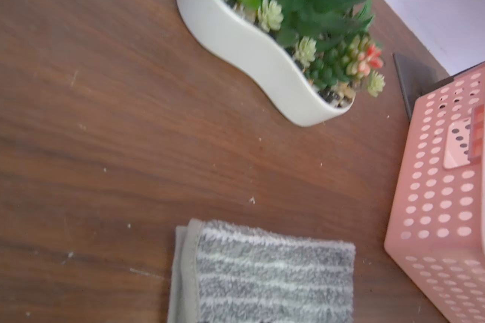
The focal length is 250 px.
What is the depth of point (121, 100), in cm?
15.5
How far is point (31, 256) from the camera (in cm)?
12.0
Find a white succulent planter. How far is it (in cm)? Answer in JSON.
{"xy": [222, 31], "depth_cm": 17.0}
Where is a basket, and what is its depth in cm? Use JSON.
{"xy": [475, 238], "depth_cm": 19.5}
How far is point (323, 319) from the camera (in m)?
0.179
